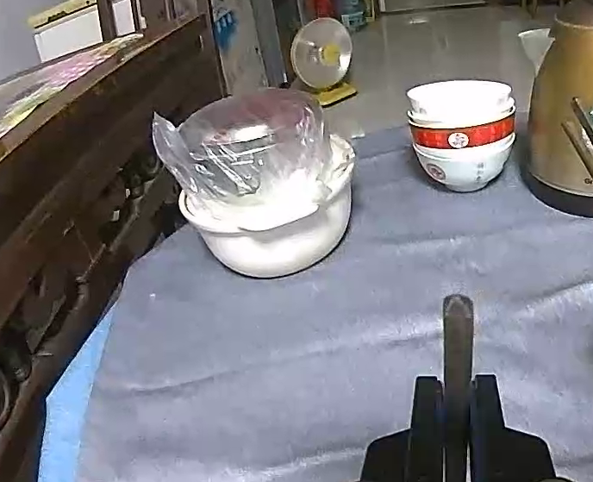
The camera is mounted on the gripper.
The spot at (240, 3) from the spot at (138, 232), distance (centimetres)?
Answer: 199.9
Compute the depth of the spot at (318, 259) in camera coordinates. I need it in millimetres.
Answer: 532
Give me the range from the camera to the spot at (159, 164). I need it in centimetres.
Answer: 77.7
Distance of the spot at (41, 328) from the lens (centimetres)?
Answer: 49.5
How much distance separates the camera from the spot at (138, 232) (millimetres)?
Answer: 695
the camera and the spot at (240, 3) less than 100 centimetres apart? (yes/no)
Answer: no
